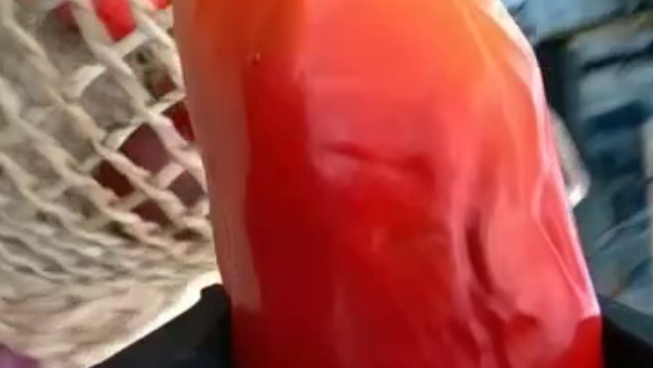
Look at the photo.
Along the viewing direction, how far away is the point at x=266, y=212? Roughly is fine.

9 centimetres

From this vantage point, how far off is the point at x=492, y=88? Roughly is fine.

8 centimetres

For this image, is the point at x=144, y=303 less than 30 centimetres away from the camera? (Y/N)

N

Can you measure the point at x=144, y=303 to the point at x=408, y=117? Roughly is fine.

38 centimetres

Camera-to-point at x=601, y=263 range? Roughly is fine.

265 centimetres

